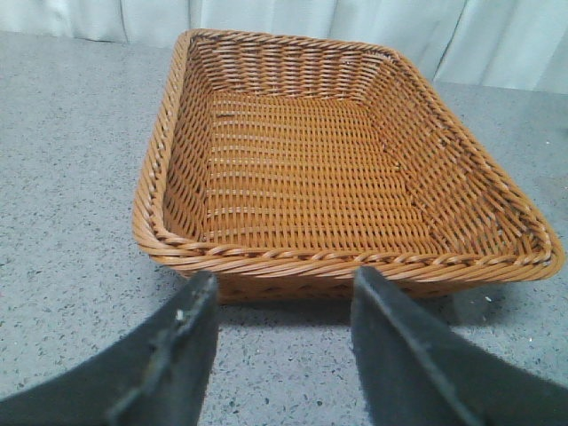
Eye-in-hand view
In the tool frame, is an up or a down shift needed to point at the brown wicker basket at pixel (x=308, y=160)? down
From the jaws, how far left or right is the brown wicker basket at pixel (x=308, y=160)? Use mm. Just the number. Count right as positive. +26
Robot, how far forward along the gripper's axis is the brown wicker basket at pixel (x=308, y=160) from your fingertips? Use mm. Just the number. 284
